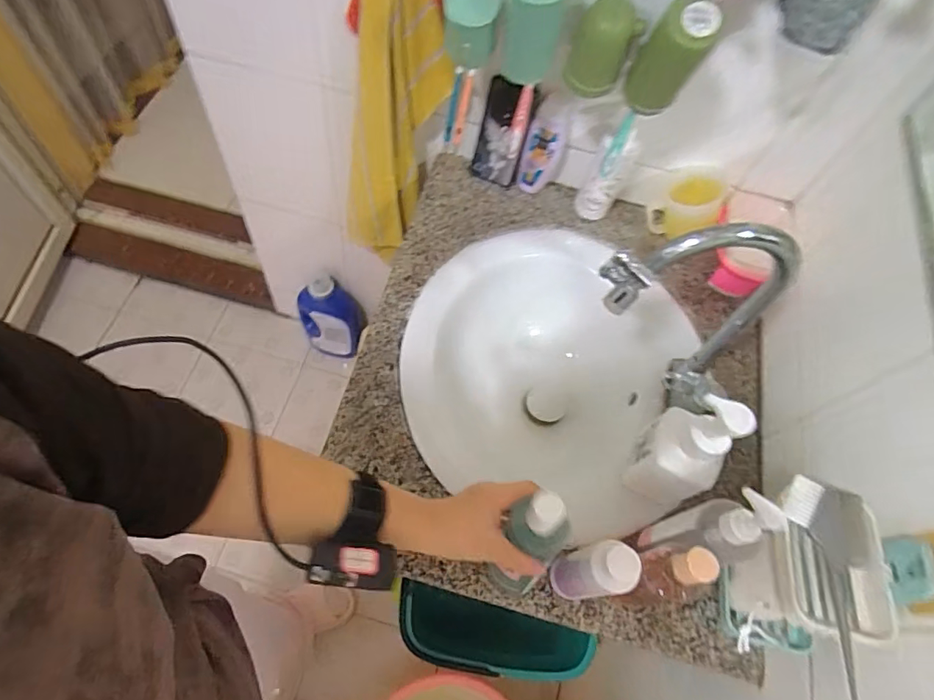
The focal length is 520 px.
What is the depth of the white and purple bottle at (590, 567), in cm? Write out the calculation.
Opposite edges: (549, 582), (642, 563)
Actual size ~ 10.3 cm
Size in the image = sqrt((642 - 549)**2 + (582 - 563)**2) = 95 px
Distance from the camera = focal length * actual size / size in the image = 520 * 10.3 / 95 = 56.4 cm
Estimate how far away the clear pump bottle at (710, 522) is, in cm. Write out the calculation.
Opposite edges: (642, 556), (777, 505)
Actual size ~ 15.6 cm
Size in the image = sqrt((777 - 642)**2 + (556 - 505)**2) = 144 px
Distance from the camera = focal length * actual size / size in the image = 520 * 15.6 / 144 = 56.3 cm
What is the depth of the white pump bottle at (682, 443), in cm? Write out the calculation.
Opposite edges: (726, 398), (648, 499)
Actual size ~ 14.6 cm
Size in the image = sqrt((726 - 648)**2 + (499 - 398)**2) = 128 px
Distance from the camera = focal length * actual size / size in the image = 520 * 14.6 / 128 = 59.3 cm
